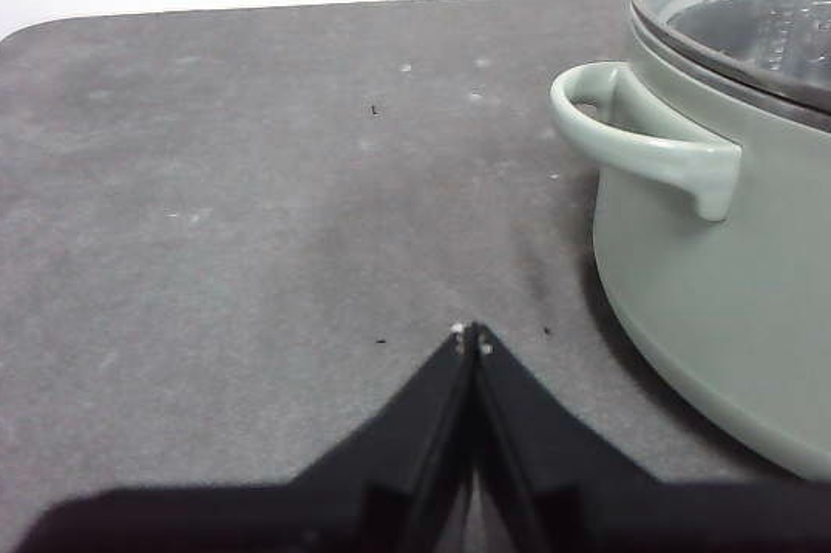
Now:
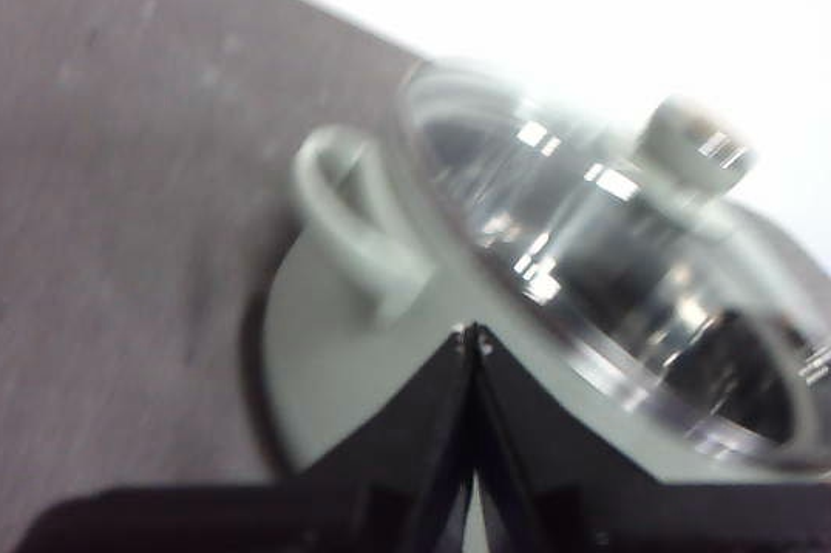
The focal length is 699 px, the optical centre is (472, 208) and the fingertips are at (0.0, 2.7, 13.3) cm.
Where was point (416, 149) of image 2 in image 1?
[671, 39]
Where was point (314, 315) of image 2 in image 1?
[639, 246]
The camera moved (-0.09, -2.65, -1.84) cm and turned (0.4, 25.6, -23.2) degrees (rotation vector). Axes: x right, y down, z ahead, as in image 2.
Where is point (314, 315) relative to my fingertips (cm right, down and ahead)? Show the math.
In image 1: (639, 246)
Lens distortion: small
Without the rotation = (639, 246) rotated by (-0.4, -25.6, 23.2) degrees = (300, 250)
Disparity in y = 250 - 315 = -65 px
Pixels from centre = 250 - 208 = 42 px
Depth = (focal length * move down - pixels from centre * move ahead) / disparity = (699 * (-2.65) - 42 * (-1.84)) / (-65) = (-1852.35 - (-77.28)) / (-65) = -1775.07 / (-65) = 27.3 cm
Right of the camera = (x - centre x) * depth / focal length = (314 - 472) * 27.3 / 699 = -6.2 cm
Down from the camera = (y - centre y) * depth / focal length = (315 - 208) * 27.3 / 699 = 4.2 cm
From the fingertips = (right, down, depth) - fingertips = (-6.2, 4.2, 27.3) - (0.0, 2.7, 13.3) = (-6.2, 1.5, 14.0) cm
Would closing now pinch that exact spot? no
